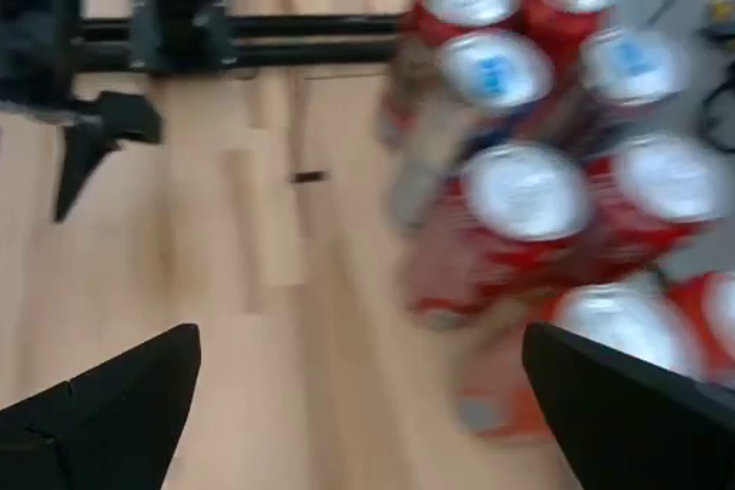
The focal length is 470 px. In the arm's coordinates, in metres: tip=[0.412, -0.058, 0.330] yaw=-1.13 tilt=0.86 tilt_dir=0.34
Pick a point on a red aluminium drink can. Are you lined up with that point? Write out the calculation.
Red aluminium drink can: at (728, 300)
Where the gripper would land if lowered straight down: (293, 464)
Offset right in the picture ≈ 0.180 m
Offset up in the picture ≈ 0.046 m
Picture right, in the arm's axes = (cos(yaw), sin(yaw)) = (cos(-1.13), sin(-1.13)) = (0.427, -0.904)
Picture up, in the arm's axes = (-sin(yaw), cos(yaw)) = (0.904, 0.427)
Move = offset right · picture right + offset up · picture up = 0.180 · (0.427, -0.904) + 0.046 · (0.904, 0.427) = (0.118, -0.143) m
Target = tip + move = (0.412, -0.058) + (0.118, -0.143) = (0.530, -0.201) m
Distance to move = √(0.118² + (-0.143)²) = 0.185 m
Lined up (within 0.02 m)? 0.185 ≥ 0.02, so no
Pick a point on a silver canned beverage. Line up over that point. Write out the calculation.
Silver canned beverage: at (630, 76)
Where the gripper would land if lowered straight down: (293, 464)
Offset right in the picture ≈ 0.165 m
Offset up in the picture ≈ 0.173 m
Picture right, in the arm's axes = (cos(yaw), sin(yaw)) = (cos(-1.13), sin(-1.13)) = (0.427, -0.904)
Picture up, in the arm's axes = (-sin(yaw), cos(yaw)) = (0.904, 0.427)
Move = offset right · picture right + offset up · picture up = 0.165 · (0.427, -0.904) + 0.173 · (0.904, 0.427) = (0.227, -0.075) m
Target = tip + move = (0.412, -0.058) + (0.227, -0.075) = (0.639, -0.133) m
Distance to move = √(0.227² + (-0.075)²) = 0.239 m
Lined up before the move (within 0.02 m)? 0.239 ≥ 0.02, so no
